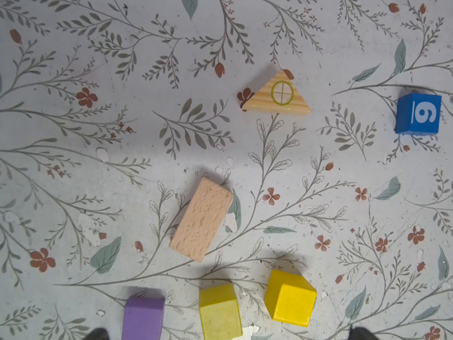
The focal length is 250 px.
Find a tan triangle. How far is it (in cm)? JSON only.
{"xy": [277, 94], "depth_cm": 20.2}
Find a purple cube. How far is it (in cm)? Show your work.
Location: (143, 321)
Opposite edges: (123, 318), (162, 321)
Span in pixels = √((162 − 123)² + (321 − 318)²) = 39 px
True span ≈ 3.1 cm
Depth = focal length × true span ÷ span in pixels = 250 × 3.1 ÷ 39 = 19.9 cm
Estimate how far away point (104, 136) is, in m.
0.204
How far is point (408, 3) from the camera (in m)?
0.222
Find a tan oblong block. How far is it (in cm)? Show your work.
Location: (201, 218)
Opposite edges: (185, 255), (219, 185)
Span in pixels = √((219 − 185)² + (255 − 185)²) = 78 px
True span ≈ 6.0 cm
Depth = focal length × true span ÷ span in pixels = 250 × 6.0 ÷ 78 = 19.2 cm
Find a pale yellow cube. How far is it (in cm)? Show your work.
Location: (220, 314)
Opposite edges: (200, 317), (239, 310)
Span in pixels = √((239 − 200)² + (317 − 310)²) = 40 px
True span ≈ 3.0 cm
Depth = focal length × true span ÷ span in pixels = 250 × 3.0 ÷ 40 = 18.8 cm
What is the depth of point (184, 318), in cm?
22.3
